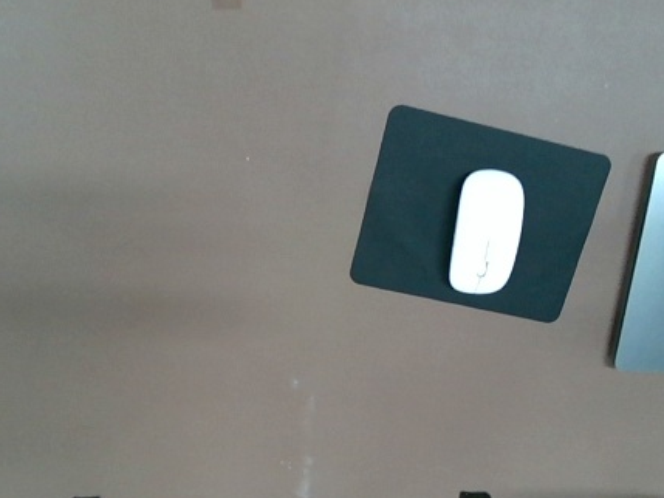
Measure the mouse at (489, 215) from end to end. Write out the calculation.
Real size ≈ 11.1 cm
Endpoints: (478, 293), (496, 171)
Size in the image = √((496 − 478)² + (293 − 171)²) = 123 px
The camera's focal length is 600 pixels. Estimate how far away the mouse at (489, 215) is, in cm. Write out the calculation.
Distance from the camera = focal length × real size ÷ size in the image = 600 × 11.1 ÷ 123 = 54.1 cm
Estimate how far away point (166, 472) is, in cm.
59.9
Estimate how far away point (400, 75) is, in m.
0.51
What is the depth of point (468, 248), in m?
0.53
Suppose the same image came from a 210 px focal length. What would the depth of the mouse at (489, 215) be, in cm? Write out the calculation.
Distance from the camera = focal length × real size ÷ size in the image = 210 × 11.1 ÷ 123 = 19.0 cm
